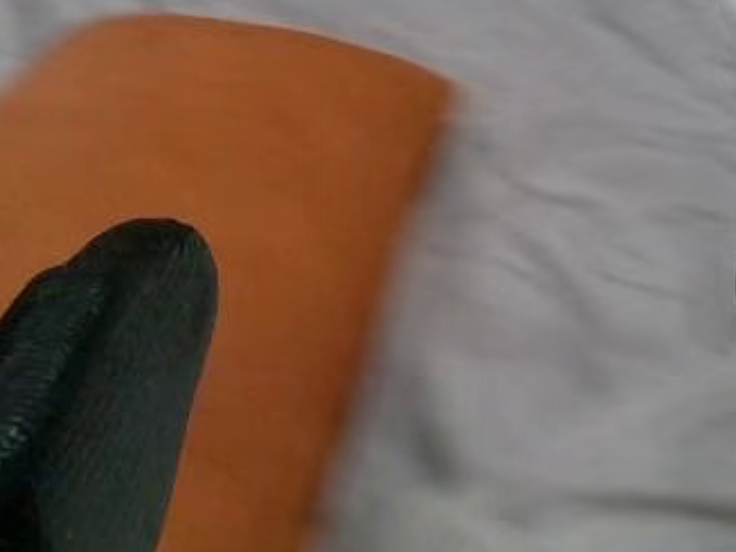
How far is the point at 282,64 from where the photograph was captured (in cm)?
43.7

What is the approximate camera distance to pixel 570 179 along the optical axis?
1.607 ft

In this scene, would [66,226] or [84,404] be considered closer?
[84,404]

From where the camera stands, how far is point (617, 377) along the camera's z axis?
14.88 inches

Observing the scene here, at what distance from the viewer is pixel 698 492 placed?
0.994 ft

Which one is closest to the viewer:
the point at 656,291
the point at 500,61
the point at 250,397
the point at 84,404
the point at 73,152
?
the point at 84,404

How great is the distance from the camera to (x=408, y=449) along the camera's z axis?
35.9 centimetres

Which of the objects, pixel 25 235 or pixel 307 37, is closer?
pixel 25 235

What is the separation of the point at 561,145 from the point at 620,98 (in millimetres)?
54

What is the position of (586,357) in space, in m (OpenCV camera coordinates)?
(0.094, 0.034, 0.389)

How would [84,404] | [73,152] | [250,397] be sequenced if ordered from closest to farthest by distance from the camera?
[84,404] < [250,397] < [73,152]

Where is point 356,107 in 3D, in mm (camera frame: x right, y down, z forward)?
(-5, -80, 425)

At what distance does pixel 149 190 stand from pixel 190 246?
25.4 centimetres

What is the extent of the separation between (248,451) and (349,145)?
170mm

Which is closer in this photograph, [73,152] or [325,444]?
[325,444]

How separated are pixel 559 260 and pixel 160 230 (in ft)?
1.196

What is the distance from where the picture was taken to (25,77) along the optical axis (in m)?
0.433

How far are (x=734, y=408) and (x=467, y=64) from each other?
0.319m

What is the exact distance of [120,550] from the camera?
0.254 feet

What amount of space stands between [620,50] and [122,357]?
21.14 inches

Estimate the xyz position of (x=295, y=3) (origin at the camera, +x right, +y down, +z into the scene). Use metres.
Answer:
(-0.051, -0.193, 0.632)

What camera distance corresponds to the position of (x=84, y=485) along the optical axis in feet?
0.230

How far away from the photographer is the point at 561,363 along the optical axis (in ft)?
1.266
